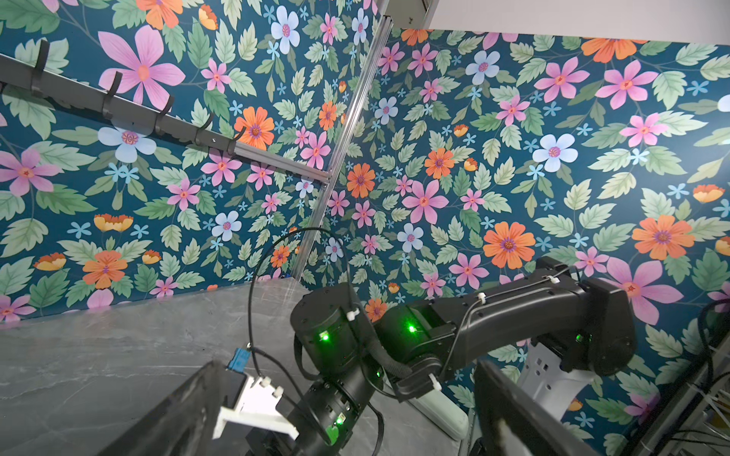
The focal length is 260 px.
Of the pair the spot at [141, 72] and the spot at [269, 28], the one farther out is the spot at [269, 28].
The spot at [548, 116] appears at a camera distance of 25.4 inches.
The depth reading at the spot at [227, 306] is 27.9 inches.
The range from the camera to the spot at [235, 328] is 25.3 inches.
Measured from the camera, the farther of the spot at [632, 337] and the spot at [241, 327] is the spot at [241, 327].
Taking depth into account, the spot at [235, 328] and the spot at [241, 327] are 0.6 inches apart.
